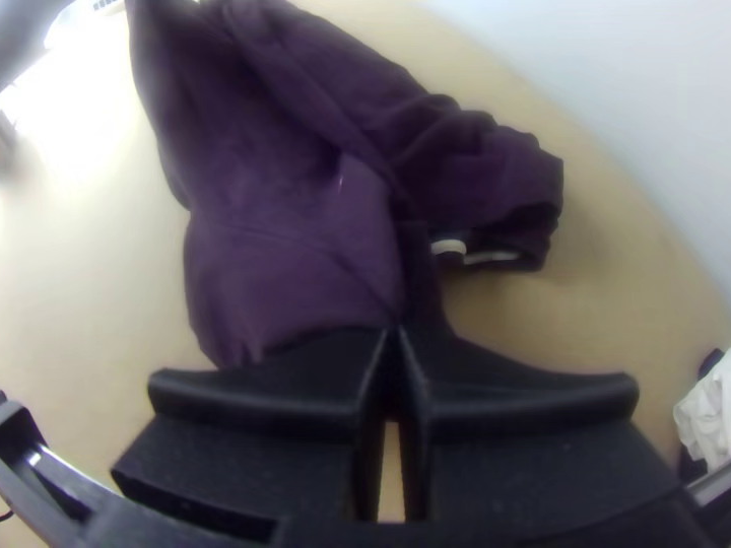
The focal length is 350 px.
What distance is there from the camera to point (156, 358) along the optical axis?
0.220 meters

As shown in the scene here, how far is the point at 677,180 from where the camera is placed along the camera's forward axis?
13.50 inches

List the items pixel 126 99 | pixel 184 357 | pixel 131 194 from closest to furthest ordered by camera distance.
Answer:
pixel 184 357, pixel 131 194, pixel 126 99

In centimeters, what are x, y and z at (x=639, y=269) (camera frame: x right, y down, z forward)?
(29.0, 0.4, 28.9)

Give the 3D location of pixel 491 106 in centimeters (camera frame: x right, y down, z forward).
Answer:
(14.6, -19.4, 35.2)

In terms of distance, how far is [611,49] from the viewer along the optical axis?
1.044 ft

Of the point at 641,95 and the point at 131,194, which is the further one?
the point at 641,95

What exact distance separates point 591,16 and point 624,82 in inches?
4.28

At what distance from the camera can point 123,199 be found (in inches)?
10.33

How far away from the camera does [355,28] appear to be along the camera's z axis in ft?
1.269

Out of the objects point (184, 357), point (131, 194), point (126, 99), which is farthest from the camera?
point (126, 99)

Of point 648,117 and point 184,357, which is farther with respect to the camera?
point 648,117

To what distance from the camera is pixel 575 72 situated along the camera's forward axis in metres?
0.391

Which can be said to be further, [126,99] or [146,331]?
[126,99]

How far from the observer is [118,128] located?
0.955ft

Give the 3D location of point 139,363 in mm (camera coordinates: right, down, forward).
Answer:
(-170, 72, 217)

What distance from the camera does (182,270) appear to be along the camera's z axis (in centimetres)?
24.7

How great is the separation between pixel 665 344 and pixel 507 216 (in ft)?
0.819

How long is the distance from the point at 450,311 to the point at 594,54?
43.7 centimetres

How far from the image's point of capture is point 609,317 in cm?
26.6

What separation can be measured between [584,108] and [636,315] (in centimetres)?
34.0

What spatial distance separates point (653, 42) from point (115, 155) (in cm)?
66.6

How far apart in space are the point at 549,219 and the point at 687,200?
1.214ft
